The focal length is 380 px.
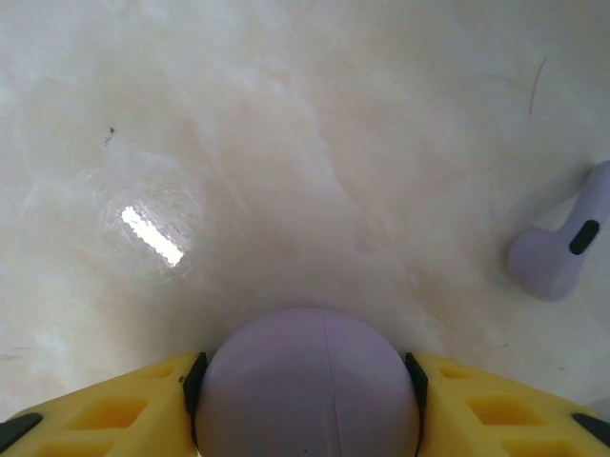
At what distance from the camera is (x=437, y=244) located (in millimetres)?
87

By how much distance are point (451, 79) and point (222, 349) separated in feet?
0.253

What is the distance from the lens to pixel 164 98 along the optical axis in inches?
3.17

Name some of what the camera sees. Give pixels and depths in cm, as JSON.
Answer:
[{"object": "round lilac case", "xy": [306, 357], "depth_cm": 7.5}]

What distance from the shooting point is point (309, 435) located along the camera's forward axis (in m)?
0.073

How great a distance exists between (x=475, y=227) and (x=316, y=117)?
0.144ft

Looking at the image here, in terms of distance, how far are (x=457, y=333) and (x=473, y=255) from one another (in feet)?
0.065

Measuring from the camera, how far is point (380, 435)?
7.4cm

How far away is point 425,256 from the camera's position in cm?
8.7

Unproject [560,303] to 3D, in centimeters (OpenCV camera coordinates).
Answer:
(6.2, 1.7, 8.9)

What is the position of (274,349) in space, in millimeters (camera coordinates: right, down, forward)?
(-6, 24, 77)

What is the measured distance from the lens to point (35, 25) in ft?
0.255

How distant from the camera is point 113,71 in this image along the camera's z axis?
8.0 cm

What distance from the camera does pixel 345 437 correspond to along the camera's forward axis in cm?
7.4

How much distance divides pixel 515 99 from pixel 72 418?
0.106 metres
